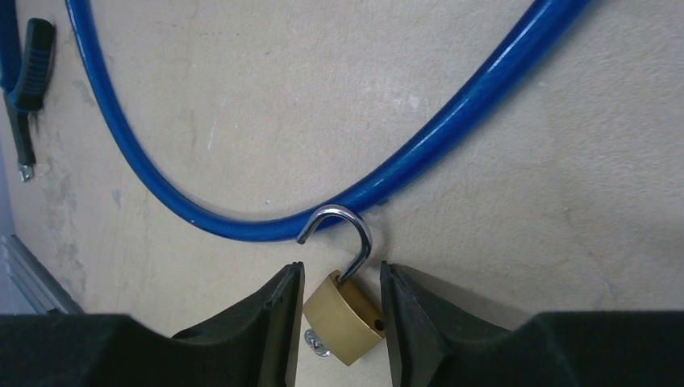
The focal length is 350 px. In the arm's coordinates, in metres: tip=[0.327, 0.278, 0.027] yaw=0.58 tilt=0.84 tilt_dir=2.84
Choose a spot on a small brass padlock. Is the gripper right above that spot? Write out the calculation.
Small brass padlock: at (342, 318)
Where the gripper would land: (355, 254)
Offset right in the image ≈ -0.002 m
Offset up in the image ≈ -0.029 m
Image right, in the arm's axes = (cos(yaw), sin(yaw)) = (cos(0.58), sin(0.58)) = (0.836, 0.548)
Image up, in the arm's axes = (-sin(yaw), cos(yaw)) = (-0.548, 0.836)
Move = offset right × image right + offset up × image up = -0.002 × (0.836, 0.548) + (-0.029) × (-0.548, 0.836) = (0.014, -0.025) m
Target = tip + move = (0.327, 0.278) + (0.014, -0.025) = (0.341, 0.253) m
Length of the move = √(0.014² + (-0.025)²) = 0.029 m
Lined up (within 0.02 m)? 0.029 ≥ 0.02, so no
